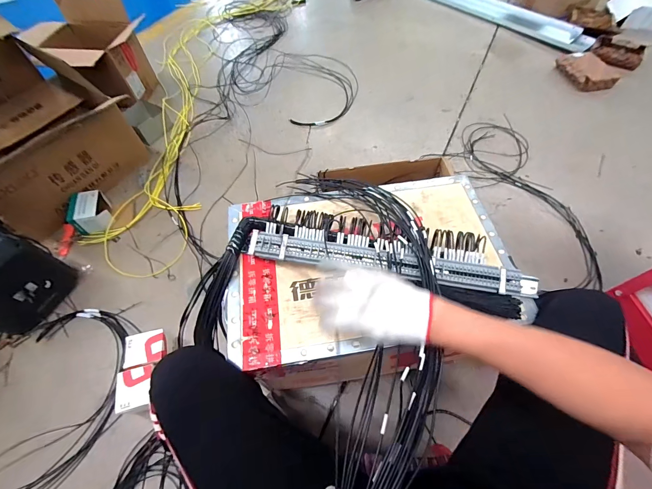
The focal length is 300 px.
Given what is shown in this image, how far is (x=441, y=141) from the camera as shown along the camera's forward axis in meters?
1.36

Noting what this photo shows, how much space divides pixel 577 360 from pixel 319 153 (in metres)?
1.18

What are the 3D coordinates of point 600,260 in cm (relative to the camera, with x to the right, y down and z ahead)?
(100.1, 5.9, 109.9)

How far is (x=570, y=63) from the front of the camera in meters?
1.66

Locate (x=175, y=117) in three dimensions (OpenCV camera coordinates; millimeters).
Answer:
(-726, -611, 1448)

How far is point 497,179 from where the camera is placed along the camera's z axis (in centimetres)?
124.5

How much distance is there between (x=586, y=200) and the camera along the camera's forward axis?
1180 millimetres

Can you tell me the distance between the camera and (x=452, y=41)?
1.89m

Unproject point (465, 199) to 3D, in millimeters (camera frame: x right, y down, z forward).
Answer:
(291, -94, 629)

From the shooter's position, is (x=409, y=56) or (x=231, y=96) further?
(x=409, y=56)

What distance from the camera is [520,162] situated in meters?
1.32

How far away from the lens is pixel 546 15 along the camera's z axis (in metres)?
2.02

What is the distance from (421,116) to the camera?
1.48 metres

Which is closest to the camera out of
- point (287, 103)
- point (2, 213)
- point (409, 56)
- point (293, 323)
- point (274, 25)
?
point (293, 323)

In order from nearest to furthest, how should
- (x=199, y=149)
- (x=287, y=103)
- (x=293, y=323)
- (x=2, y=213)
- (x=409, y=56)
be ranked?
(x=293, y=323) → (x=2, y=213) → (x=199, y=149) → (x=287, y=103) → (x=409, y=56)

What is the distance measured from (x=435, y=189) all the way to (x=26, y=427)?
1.22 meters

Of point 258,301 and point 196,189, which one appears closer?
point 258,301

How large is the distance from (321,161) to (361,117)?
1.287 feet

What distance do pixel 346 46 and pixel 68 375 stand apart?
214.6 cm

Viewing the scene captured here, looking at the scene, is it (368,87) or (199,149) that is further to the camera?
(368,87)

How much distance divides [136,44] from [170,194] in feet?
2.99

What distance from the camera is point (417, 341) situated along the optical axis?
1.133ft

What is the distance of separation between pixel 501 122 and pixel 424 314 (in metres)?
1.42
